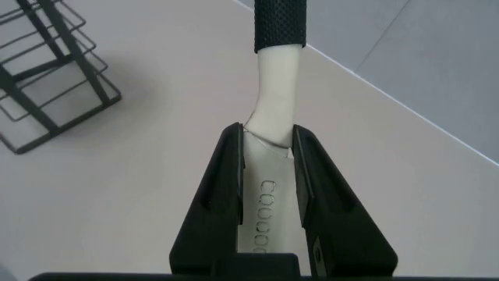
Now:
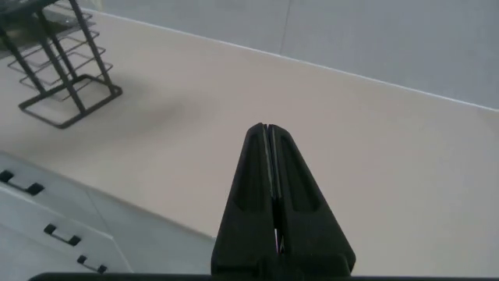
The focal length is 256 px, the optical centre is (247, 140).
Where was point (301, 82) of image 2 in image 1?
[365, 166]
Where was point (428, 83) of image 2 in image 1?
out of view
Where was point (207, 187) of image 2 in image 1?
out of view
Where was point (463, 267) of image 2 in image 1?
out of view
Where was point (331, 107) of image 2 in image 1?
[398, 229]
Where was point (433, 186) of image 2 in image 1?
out of view
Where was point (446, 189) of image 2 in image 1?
out of view
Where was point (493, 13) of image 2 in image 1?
out of view
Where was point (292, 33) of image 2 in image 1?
[374, 78]
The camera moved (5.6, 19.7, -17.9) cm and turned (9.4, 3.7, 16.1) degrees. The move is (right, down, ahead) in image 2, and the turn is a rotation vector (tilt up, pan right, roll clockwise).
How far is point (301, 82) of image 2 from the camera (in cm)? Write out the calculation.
In image 1: (365, 166)
Lens distortion: small
Without the rotation = (365, 166) rotated by (-9.4, -3.7, -16.1) degrees = (356, 176)
Parallax in y = 176 - 82 = 94 px
Pixels from centre = 176 - 140 = 36 px
Depth = (focal length · move down - pixels from centre · move ahead) / parallax = (256 · 19.7 - 36 · (-17.9)) / 94 = (5043.2 - (-644.4)) / 94 = 5687.6 / 94 = 60.5 cm
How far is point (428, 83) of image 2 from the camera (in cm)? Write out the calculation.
In image 1: out of view, so can't triangulate
Estimated depth ≈ 65.1 cm
